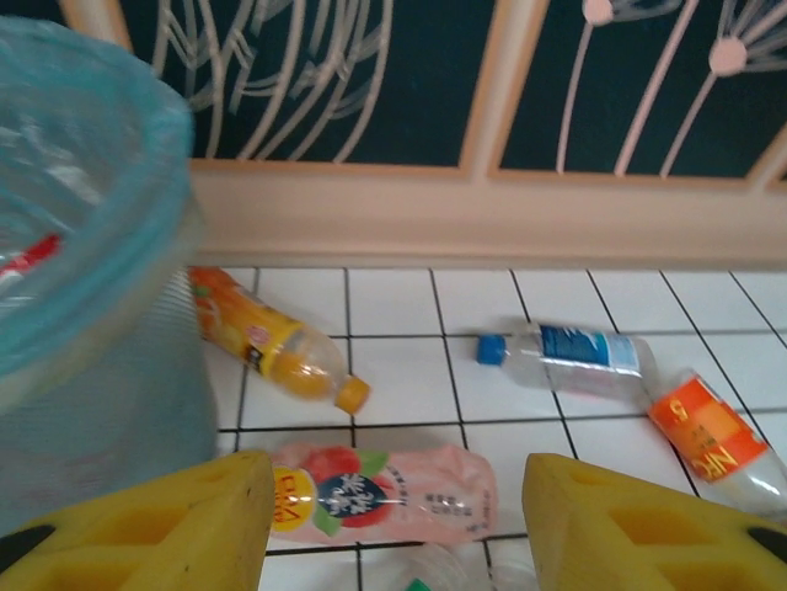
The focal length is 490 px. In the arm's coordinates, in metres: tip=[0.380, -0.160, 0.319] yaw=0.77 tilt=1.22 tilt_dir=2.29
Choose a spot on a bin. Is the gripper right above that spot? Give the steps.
Bin: pixel (111, 394)
Spot straight below the gripper: below the image
Gap right in the image ≈ -0.113 m
Gap up in the image ≈ 0.076 m
Image right, in the arm's axes = (cos(yaw), sin(yaw)) = (cos(0.77), sin(0.77)) = (0.718, 0.696)
Image up, in the arm's axes = (-sin(yaw), cos(yaw)) = (-0.696, 0.718)
Move = gap right × image right + gap up × image up = -0.113 × (0.718, 0.696) + 0.076 × (-0.696, 0.718) = (-0.134, -0.024) m
Target = tip + move = (0.380, -0.160) + (-0.134, -0.024) = (0.246, -0.184) m
Length of the move = √((-0.134)² + (-0.024)²) = 0.136 m
Lined up (within 0.02 m)? 0.136 ≥ 0.02, so no
